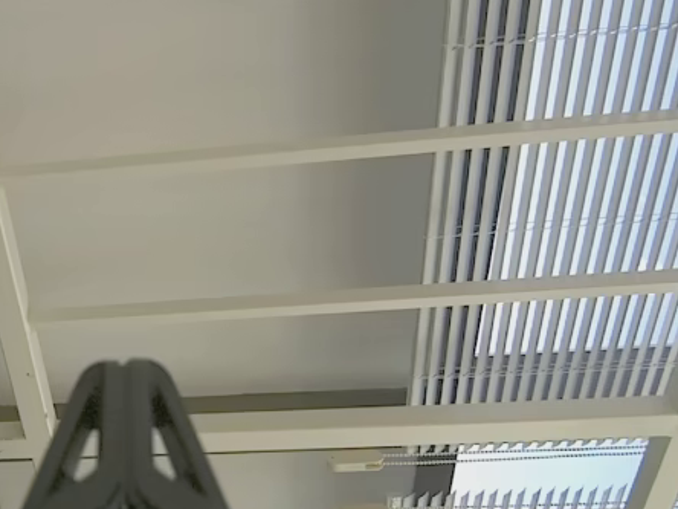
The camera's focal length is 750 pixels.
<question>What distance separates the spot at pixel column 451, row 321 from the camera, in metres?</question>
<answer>1.03 m</answer>
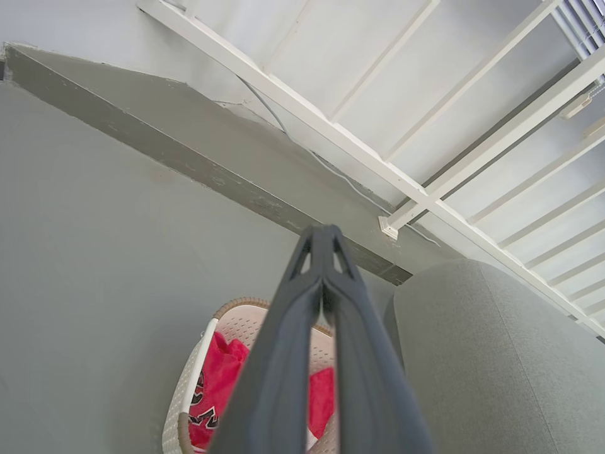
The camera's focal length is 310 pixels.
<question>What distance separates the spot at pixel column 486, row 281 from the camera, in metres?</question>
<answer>0.59 m</answer>
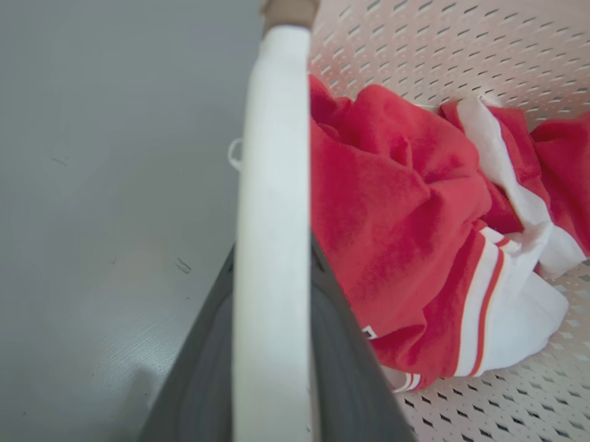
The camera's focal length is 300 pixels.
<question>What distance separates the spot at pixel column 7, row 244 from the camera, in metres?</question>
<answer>0.14 m</answer>
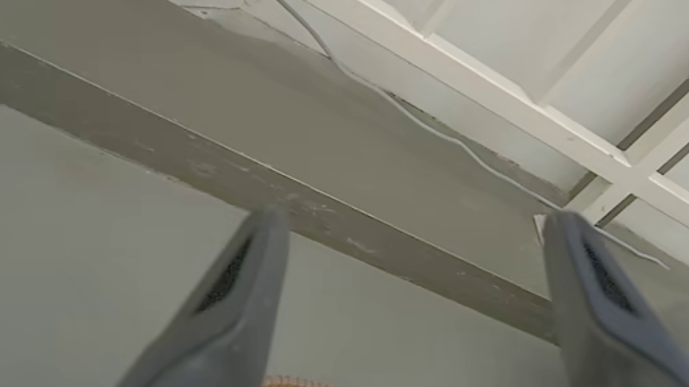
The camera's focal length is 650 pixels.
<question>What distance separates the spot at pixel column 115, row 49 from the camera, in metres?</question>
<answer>0.73 m</answer>
